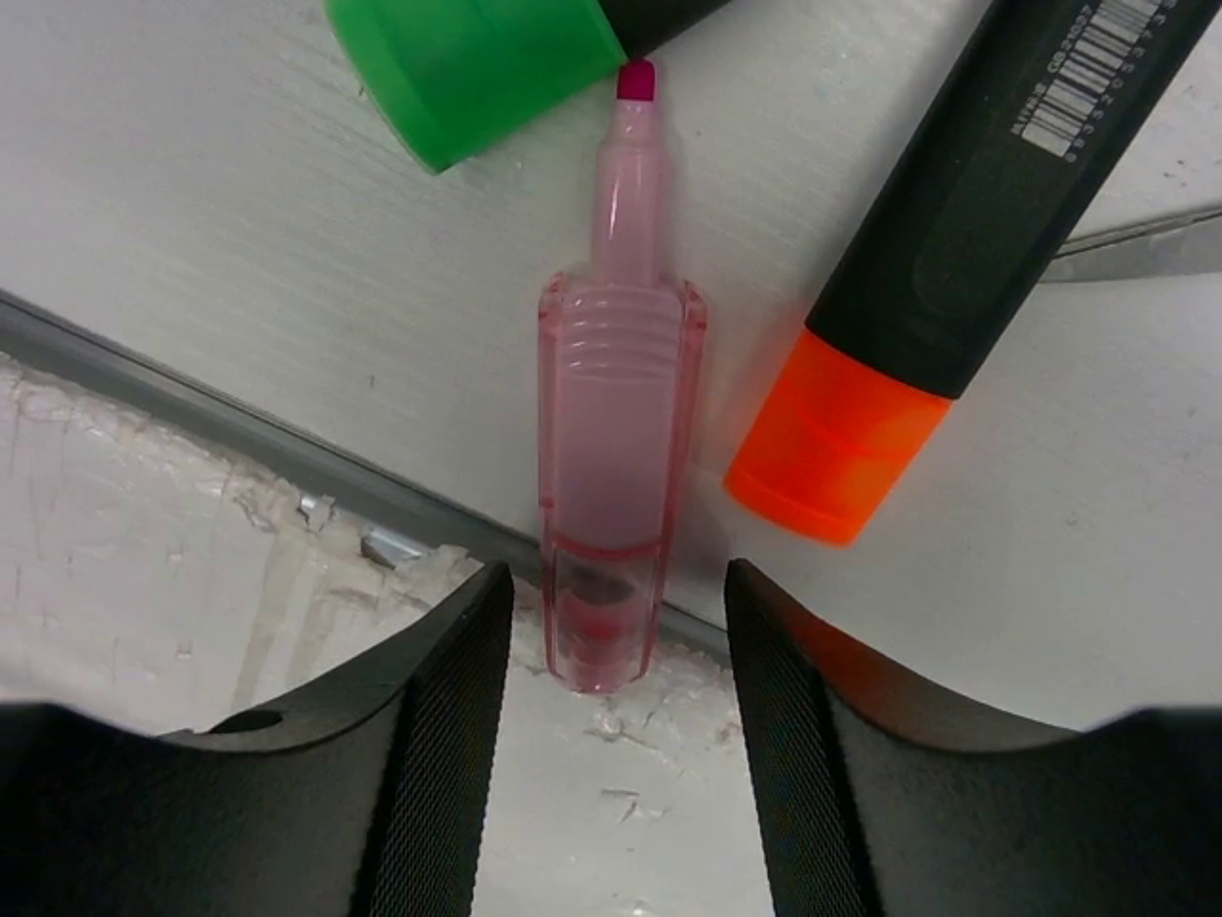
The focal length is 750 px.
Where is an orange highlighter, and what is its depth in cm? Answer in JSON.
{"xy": [946, 287], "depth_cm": 10.6}
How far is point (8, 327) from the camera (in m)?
0.135
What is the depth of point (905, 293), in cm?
10.7
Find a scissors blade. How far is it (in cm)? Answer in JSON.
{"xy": [1146, 237], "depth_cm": 11.3}
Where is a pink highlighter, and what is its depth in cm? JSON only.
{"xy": [615, 461], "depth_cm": 12.5}
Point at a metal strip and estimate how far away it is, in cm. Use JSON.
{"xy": [212, 409], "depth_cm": 14.1}
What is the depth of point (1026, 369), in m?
0.126
